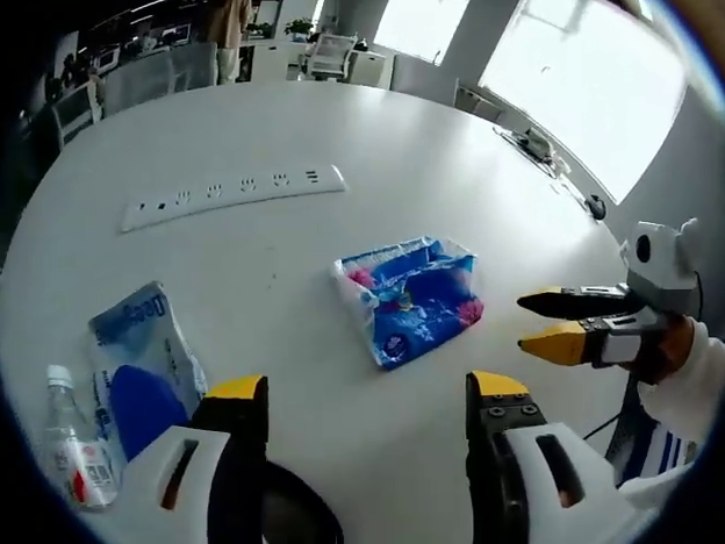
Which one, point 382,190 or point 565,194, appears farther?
point 565,194

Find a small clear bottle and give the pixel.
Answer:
(76, 446)

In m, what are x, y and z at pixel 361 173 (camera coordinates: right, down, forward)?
(-0.001, -0.140, 0.332)

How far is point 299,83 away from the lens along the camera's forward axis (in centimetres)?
57.0

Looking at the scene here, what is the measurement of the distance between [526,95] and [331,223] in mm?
2528

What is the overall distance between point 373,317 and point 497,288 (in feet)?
0.631

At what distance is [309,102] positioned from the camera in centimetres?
46.8

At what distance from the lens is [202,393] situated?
0.116 m

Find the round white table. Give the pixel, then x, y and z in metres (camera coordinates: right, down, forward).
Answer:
[476, 192], at (0.216, -0.150, 0.412)

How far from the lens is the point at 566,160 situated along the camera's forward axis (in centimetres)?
135.2

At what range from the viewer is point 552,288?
18.5cm

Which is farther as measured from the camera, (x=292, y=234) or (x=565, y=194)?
(x=565, y=194)

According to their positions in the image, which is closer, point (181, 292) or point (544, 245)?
point (181, 292)

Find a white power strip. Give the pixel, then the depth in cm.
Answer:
(234, 193), 24.8 cm

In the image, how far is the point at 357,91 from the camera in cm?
62.5

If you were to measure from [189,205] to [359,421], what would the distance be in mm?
275

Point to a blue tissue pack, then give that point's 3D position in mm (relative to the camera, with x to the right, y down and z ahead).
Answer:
(413, 298), at (44, 23, 212)

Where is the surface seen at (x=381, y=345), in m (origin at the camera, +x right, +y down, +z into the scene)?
(0.015, 0.057, 0.184)

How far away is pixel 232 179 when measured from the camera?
26.0 centimetres

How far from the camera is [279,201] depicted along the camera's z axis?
0.848 feet

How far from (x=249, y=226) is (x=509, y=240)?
37.9 centimetres
